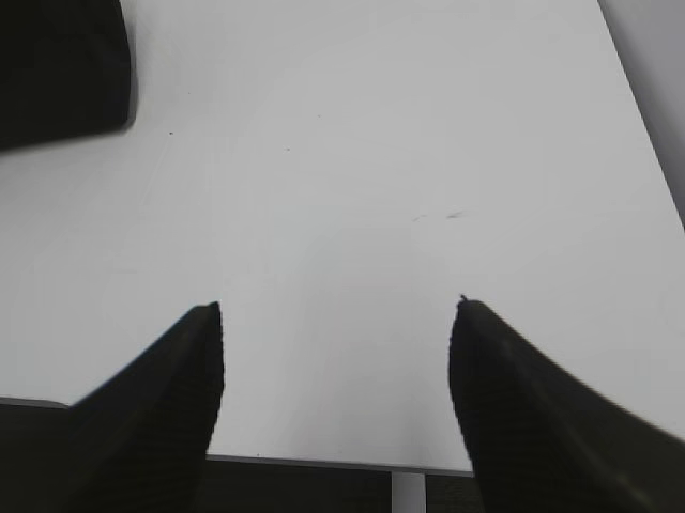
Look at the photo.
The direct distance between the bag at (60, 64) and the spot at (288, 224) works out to 19.7 centimetres.
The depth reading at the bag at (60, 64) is 37.4 centimetres.
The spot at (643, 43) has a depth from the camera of 48.9 centimetres.
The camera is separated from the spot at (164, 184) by 39.3 centimetres.
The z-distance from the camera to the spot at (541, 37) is 49.1 centimetres.
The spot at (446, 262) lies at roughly 36.1 centimetres from the camera.
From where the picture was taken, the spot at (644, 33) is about 49.3 centimetres away.
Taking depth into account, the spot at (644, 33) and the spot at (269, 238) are 40.3 centimetres apart.
